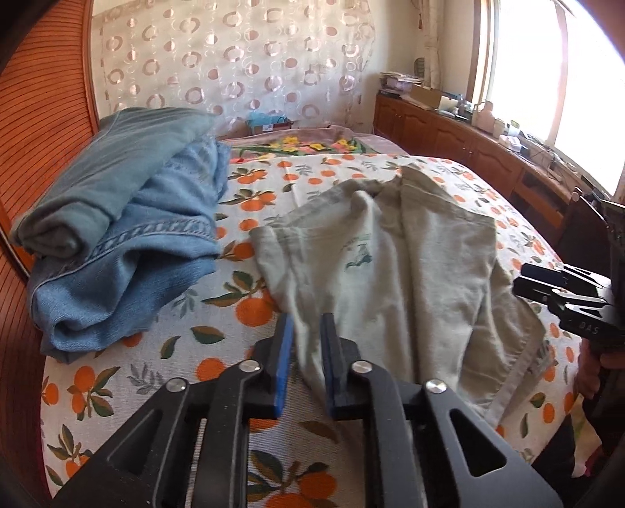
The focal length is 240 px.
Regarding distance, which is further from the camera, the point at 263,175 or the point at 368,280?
the point at 263,175

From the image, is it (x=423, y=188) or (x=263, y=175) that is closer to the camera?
(x=423, y=188)

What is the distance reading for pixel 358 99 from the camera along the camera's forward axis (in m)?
1.73

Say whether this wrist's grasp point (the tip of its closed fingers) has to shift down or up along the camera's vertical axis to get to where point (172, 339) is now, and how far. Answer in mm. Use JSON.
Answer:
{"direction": "down", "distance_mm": 20}

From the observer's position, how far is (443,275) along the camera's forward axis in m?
0.17

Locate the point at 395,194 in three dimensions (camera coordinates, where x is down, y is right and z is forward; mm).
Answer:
(-78, 102, 258)

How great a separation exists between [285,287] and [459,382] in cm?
14.4

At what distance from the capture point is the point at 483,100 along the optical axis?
114.9cm

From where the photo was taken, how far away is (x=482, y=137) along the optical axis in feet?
3.32

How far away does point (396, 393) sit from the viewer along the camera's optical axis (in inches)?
2.45

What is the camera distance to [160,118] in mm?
176

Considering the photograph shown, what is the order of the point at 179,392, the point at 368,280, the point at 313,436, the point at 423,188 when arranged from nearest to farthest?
1. the point at 179,392
2. the point at 313,436
3. the point at 368,280
4. the point at 423,188

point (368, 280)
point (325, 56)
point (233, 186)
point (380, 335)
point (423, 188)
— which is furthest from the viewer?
point (325, 56)

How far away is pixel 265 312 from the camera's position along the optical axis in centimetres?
16.8

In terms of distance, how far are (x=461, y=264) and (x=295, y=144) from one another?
3.603 ft

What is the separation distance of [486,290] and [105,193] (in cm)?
26.6

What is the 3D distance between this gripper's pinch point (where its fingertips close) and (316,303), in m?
0.03

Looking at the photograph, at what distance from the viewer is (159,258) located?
0.11 m

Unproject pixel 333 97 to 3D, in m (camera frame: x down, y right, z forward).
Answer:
(-1.377, 0.215, 1.667)

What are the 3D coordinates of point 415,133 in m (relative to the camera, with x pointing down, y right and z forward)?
(-0.992, 0.828, 1.523)

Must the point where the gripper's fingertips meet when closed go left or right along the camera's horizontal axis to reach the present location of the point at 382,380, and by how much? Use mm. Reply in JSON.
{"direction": "right", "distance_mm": 24}

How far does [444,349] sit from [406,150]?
6.417 feet

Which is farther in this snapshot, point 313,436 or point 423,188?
point 423,188

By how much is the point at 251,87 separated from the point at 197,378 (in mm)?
1995

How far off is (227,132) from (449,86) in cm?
191.0

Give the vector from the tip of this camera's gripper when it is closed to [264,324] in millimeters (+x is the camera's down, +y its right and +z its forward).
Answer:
(8, -29, 31)

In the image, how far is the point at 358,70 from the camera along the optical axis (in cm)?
151.8
